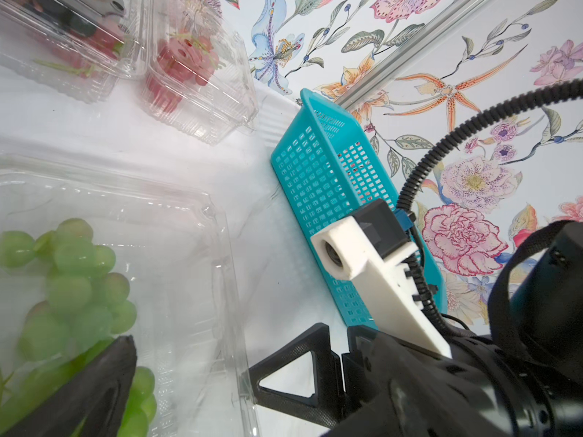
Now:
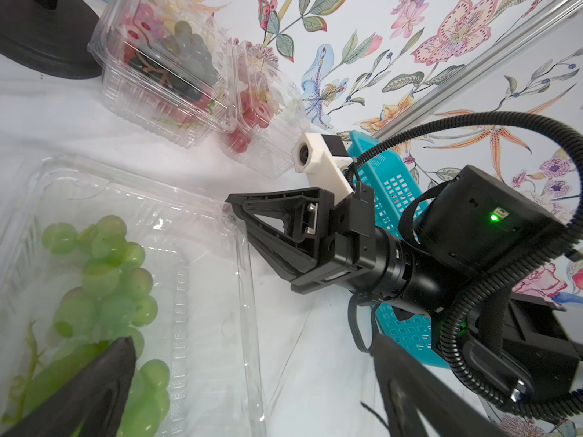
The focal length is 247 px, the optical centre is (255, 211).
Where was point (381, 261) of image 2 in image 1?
moved
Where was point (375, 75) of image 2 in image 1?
[334, 31]
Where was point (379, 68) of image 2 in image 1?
[337, 22]
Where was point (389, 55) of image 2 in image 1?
[347, 7]
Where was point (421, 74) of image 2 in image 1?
[381, 33]
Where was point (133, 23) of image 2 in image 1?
out of view
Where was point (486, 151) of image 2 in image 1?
[442, 117]
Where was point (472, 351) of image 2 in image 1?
moved
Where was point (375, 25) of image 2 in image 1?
out of view
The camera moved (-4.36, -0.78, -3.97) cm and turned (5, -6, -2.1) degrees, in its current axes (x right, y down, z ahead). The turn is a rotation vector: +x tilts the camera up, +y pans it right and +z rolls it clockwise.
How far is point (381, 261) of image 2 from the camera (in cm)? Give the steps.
Match in image 1: it moved, so can't triangulate
Estimated depth ~ 17.8 cm
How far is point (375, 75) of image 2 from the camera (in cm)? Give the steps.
Match in image 1: (334, 31)
Lens distortion: small, but non-square pixels can throw off triangulation
Estimated depth ~ 54.2 cm
